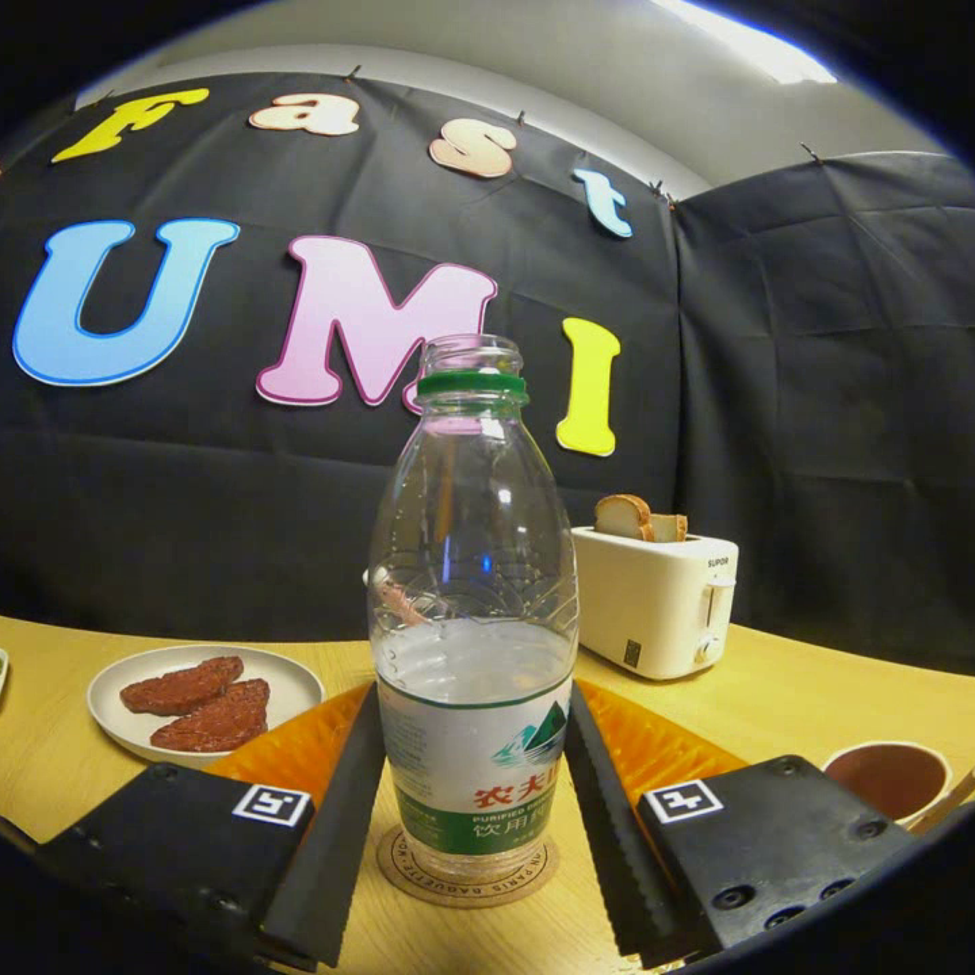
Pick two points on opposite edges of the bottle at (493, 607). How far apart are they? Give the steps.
Real span ≈ 5.4 cm
Endpoints: (368, 614), (578, 603)
Span in the image = √((578 − 368)² + (614 − 603)²) = 210 px
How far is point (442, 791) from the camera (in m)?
0.100
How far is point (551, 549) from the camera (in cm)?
10.9
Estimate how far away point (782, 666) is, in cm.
41.4
